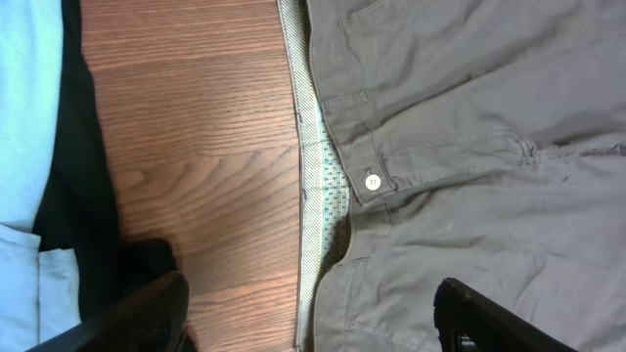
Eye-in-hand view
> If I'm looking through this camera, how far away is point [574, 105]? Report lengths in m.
0.384
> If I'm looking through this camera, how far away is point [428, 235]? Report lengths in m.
0.349
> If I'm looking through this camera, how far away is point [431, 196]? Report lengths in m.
0.346
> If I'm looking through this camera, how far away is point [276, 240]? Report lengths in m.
0.308
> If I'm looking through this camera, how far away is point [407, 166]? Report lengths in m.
0.336
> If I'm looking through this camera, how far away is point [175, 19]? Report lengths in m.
0.271
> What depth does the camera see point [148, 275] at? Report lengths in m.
0.258
